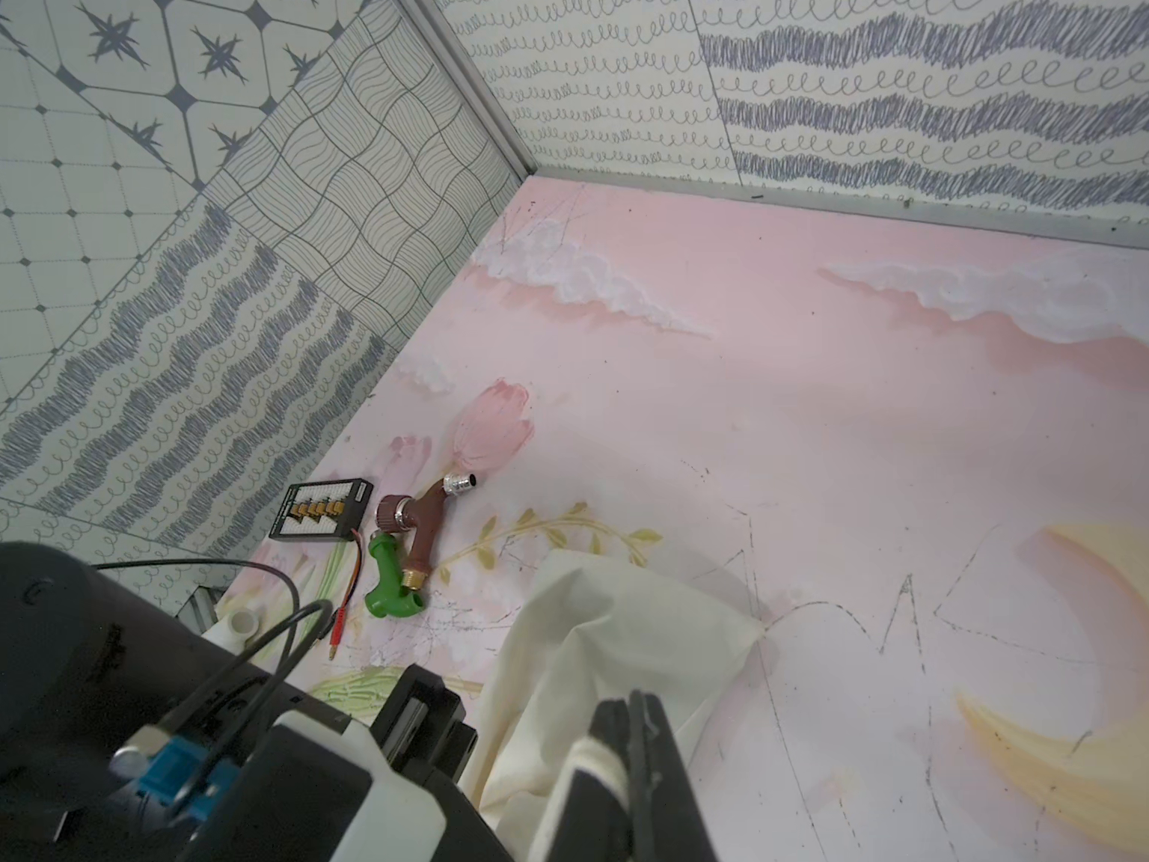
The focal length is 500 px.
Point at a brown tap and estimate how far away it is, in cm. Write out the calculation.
Position in the image: (402, 512)
Endpoints: (380, 500), (438, 530)
Size in pixels = √((438 - 380)² + (530 - 500)²) = 65 px
True size ≈ 7.1 cm
Depth = focal length × true size / size in pixels = 500 × 7.1 / 65 = 54.6 cm
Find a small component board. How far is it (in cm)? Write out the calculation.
Position in the image: (323, 509)
Endpoints: (320, 482), (320, 540)
Size in pixels = 540 - 482 = 58 px
True size ≈ 7.2 cm
Depth = focal length × true size / size in pixels = 500 × 7.2 / 58 = 62.1 cm
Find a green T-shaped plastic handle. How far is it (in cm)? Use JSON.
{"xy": [393, 600], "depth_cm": 48.2}
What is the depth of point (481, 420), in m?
0.571
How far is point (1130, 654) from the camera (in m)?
0.265
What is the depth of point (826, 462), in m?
0.378
